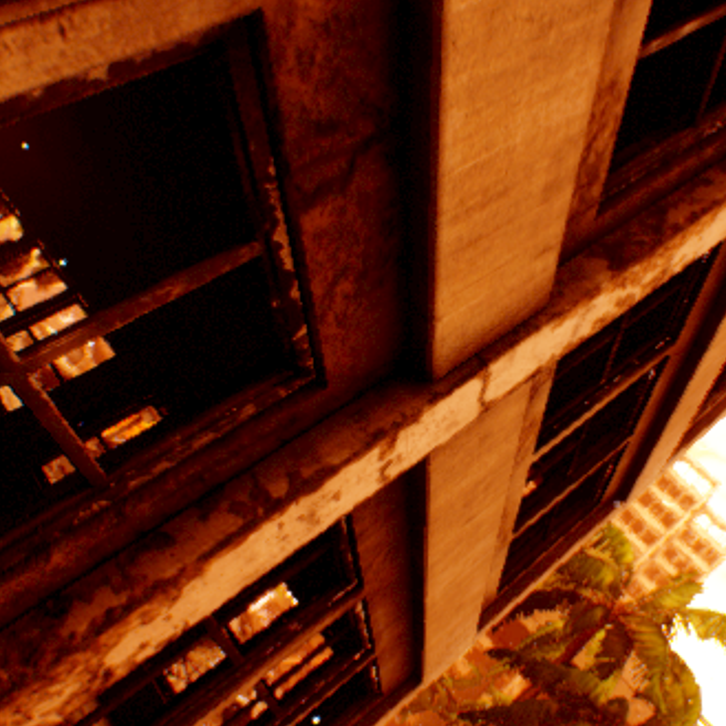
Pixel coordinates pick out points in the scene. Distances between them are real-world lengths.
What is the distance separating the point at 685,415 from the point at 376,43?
6113 millimetres

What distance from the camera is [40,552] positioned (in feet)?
7.53

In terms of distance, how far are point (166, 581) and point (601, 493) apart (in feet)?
19.5

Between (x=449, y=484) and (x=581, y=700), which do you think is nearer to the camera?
(x=449, y=484)

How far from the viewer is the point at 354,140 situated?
1.90 meters

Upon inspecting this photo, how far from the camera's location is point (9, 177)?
38.6 ft

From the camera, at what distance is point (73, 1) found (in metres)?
1.31

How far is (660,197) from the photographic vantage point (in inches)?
131

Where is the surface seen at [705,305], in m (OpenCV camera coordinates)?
(2.63, -0.44, 5.11)

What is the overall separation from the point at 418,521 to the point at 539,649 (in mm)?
17022

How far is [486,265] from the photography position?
2475mm

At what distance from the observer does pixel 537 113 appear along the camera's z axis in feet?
6.84

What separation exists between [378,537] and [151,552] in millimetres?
1662

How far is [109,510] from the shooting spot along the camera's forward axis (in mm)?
2361

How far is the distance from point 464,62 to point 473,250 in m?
0.71

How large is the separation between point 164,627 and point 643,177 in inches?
109

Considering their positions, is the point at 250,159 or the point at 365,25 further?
the point at 250,159

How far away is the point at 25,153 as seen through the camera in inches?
465

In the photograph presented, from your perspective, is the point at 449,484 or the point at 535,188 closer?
the point at 535,188

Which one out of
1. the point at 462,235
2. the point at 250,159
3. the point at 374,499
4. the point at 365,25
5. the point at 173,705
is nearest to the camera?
the point at 365,25

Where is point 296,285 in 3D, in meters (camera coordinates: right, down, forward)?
(-0.19, -0.24, 2.22)

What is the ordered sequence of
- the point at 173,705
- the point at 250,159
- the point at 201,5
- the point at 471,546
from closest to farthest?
1. the point at 201,5
2. the point at 250,159
3. the point at 173,705
4. the point at 471,546

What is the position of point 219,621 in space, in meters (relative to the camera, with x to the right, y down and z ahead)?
(-0.67, 1.26, 3.55)
